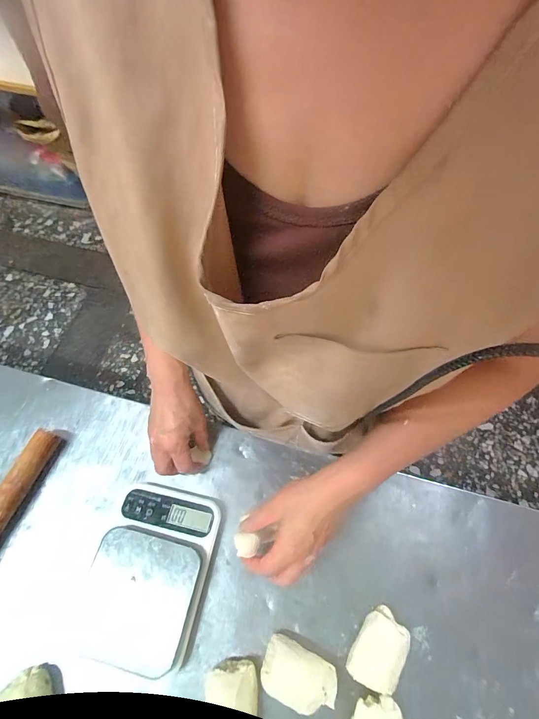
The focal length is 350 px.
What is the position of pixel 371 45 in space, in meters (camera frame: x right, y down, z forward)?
(0.038, -0.116, 0.129)

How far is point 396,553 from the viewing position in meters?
0.44

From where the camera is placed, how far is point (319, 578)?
0.43m

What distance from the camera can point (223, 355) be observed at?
253 mm

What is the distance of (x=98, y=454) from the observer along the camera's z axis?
49.3 cm

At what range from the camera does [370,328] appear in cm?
19.5

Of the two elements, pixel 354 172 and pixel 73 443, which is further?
pixel 73 443

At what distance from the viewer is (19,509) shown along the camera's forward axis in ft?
1.49

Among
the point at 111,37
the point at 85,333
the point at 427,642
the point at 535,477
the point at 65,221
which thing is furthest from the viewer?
the point at 65,221

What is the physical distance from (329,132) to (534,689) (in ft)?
1.89

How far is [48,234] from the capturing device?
184.5 centimetres

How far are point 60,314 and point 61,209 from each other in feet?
2.40

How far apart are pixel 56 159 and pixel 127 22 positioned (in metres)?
2.08

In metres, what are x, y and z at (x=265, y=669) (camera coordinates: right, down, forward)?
(-0.004, 0.324, 0.365)

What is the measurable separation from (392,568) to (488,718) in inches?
6.21

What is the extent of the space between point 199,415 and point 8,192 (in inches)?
90.76

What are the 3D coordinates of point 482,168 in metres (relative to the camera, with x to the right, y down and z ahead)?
(0.083, -0.074, 0.136)

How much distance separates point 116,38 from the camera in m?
0.14

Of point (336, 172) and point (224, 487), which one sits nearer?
point (336, 172)

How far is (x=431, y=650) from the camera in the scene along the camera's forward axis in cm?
39.3

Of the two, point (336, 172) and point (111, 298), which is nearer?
point (336, 172)

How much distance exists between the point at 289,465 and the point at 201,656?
23.2 cm

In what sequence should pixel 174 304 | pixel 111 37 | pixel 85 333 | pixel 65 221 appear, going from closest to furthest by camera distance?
pixel 111 37, pixel 174 304, pixel 85 333, pixel 65 221
